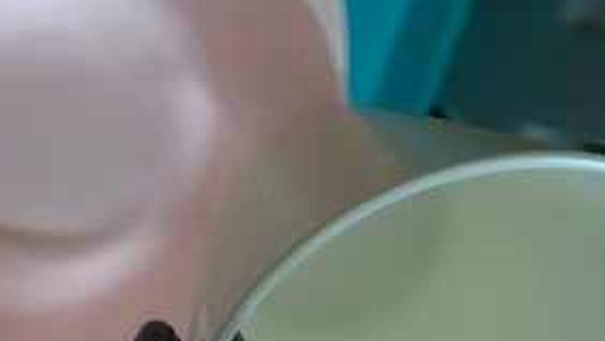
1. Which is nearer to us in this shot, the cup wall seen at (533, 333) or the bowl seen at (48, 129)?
The cup wall.
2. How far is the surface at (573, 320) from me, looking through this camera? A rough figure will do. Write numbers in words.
Five inches.
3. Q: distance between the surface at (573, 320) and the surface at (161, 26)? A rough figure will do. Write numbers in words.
Five inches.
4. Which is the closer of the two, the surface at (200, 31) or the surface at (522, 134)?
The surface at (200, 31).
